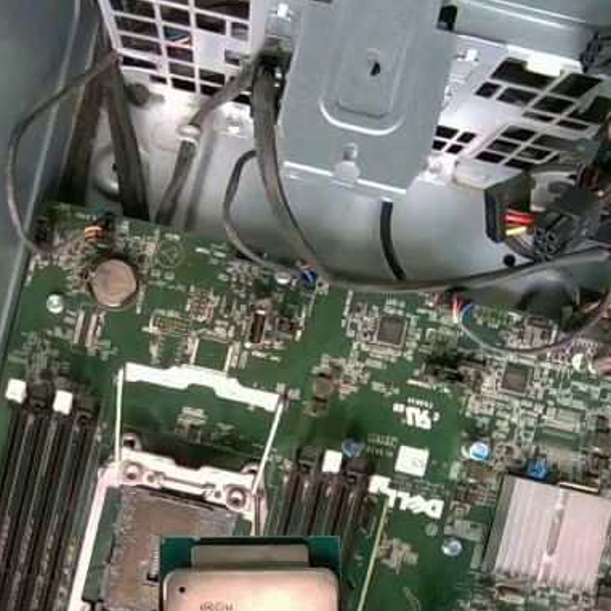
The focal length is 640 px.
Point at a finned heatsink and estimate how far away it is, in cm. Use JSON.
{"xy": [549, 534], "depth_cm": 26.7}
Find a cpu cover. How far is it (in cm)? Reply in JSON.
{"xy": [198, 384], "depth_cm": 27.9}
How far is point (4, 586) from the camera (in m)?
0.278
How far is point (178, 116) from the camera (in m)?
0.294
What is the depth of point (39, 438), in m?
0.277
